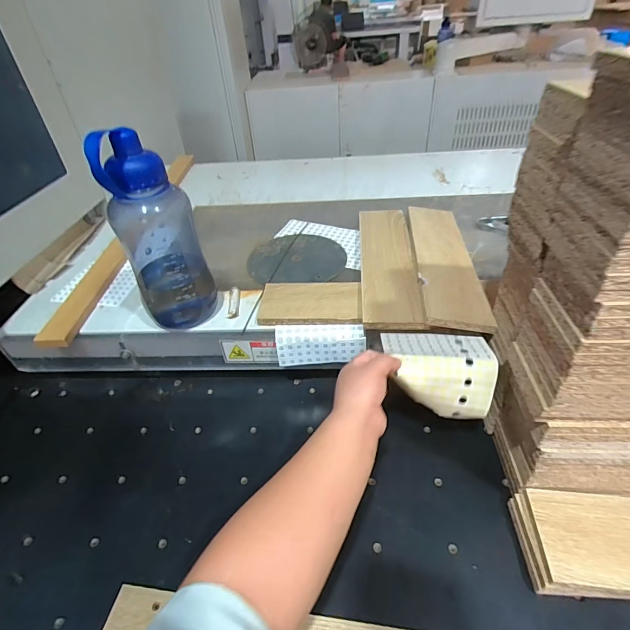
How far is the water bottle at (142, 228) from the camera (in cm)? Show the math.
Edges: (119, 127), (190, 328)
Actual size ≈ 29.4 cm
Apparent size = √((190 − 119)² + (328 − 127)²) = 213 px
Focal length ≈ 380 px
Depth = focal length × actual size ÷ apparent size = 380 × 29.4 ÷ 213 = 52.5 cm
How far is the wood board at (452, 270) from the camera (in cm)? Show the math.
Edges: (441, 210), (462, 331)
Actual size ≈ 20.5 cm
Apparent size = √((462 − 441)² + (331 − 210)²) = 123 px
Depth = focal length × actual size ÷ apparent size = 380 × 20.5 ÷ 123 = 63.3 cm
